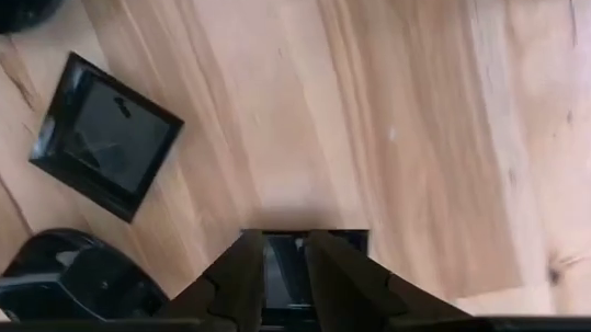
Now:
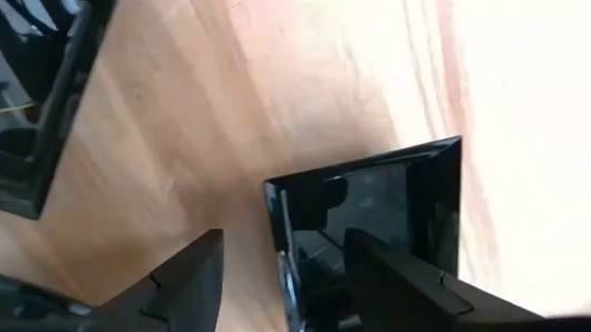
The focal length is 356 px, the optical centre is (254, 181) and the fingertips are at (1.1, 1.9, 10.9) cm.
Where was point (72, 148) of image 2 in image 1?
[155, 191]
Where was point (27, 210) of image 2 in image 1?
[128, 219]
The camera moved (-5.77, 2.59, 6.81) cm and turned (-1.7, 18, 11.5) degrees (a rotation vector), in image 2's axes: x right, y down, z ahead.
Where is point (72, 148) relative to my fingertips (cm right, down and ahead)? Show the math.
Same point in image 1: (155, 191)
Lens distortion: small
With the camera's turn undone = (155, 191) rotated by (1.7, -18, -11.5) degrees = (23, 216)
Shift in y = 216 - 148 = 68 px
Pixels from centre = 216 - 181 = 35 px
Depth = (focal length × move down - pixels from centre × move ahead) / shift = (356 × 2.59 - 35 × 6.81) / 68 = (922.04 - 238.35) / 68 = 683.69 / 68 = 10.1 cm
Right of the camera = (x - centre x) × depth / focal length = (72 - 254) × 10.1 / 356 = -5.2 cm
Down from the camera = (y - centre y) × depth / focal length = (148 - 181) × 10.1 / 356 = -0.9 cm
From the fingertips = (right, down, depth) - fingertips = (-5.2, -0.9, 10.1) - (1.1, 1.9, 10.9) = (-6.3, -2.8, -0.8) cm
Between the fingers? no
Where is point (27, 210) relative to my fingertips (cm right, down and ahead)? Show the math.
Same point in image 1: (128, 219)
Lens distortion: small
With the camera's turn undone = (128, 219) rotated by (1.7, -18, -11.5) degrees = (-5, 255)
Shift in y = 255 - 210 = 45 px
Pixels from centre = 255 - 181 = 74 px
Depth = (focal length × move down - pixels from centre × move ahead) / shift = (356 × 2.59 - 74 × 6.81) / 45 = (922.04 - 503.94) / 45 = 418.1 / 45 = 9.3 cm
Right of the camera = (x - centre x) × depth / focal length = (27 - 254) × 9.3 / 356 = -5.9 cm
Down from the camera = (y - centre y) × depth / focal length = (210 - 181) × 9.3 / 356 = 0.8 cm
From the fingertips = (right, down, depth) - fingertips = (-5.9, 0.8, 9.3) - (1.1, 1.9, 10.9) = (-7.0, -1.1, -1.6) cm
Between the fingers? no
